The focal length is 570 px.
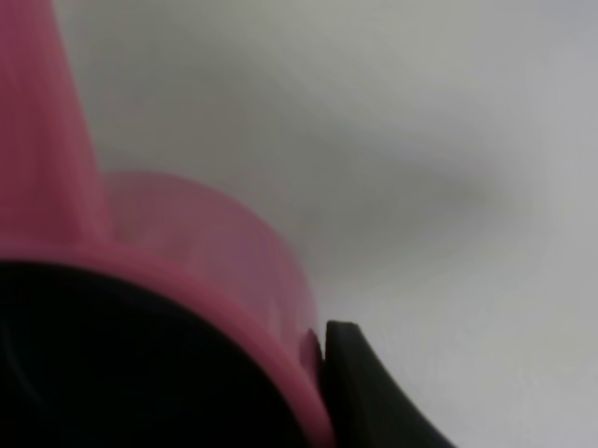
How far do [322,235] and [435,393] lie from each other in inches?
2.43

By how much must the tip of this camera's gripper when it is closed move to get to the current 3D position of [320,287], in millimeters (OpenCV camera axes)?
(4, -10, 63)

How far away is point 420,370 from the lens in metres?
0.183

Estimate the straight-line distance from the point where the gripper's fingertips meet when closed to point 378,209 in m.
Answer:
0.078

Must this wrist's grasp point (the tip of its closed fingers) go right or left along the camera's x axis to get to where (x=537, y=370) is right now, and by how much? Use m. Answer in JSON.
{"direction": "right", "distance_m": 0.038}

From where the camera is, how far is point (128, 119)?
7.34 inches

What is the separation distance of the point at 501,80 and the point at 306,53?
6.4 centimetres

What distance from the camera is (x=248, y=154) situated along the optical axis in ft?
0.611

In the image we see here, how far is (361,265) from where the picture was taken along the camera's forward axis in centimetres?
18.5

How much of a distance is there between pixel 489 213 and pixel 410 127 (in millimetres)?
38

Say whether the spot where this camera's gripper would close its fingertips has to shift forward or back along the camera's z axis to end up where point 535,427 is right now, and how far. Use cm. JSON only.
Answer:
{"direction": "back", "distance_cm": 2.4}

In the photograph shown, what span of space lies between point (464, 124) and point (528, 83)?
0.96 inches

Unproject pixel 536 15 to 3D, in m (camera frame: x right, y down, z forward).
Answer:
(0.077, -0.069, 0.188)

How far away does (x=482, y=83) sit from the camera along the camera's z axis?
0.611 feet

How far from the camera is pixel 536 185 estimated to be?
0.609 feet

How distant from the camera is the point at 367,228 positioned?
18.6cm

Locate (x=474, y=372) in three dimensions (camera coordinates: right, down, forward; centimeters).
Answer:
(5.5, 4.7, 18.3)

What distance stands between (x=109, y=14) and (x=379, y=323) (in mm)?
133

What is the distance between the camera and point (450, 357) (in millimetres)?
184

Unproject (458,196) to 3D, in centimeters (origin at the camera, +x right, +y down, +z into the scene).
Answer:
(5.1, -0.9, 18.6)

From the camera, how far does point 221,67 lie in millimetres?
187
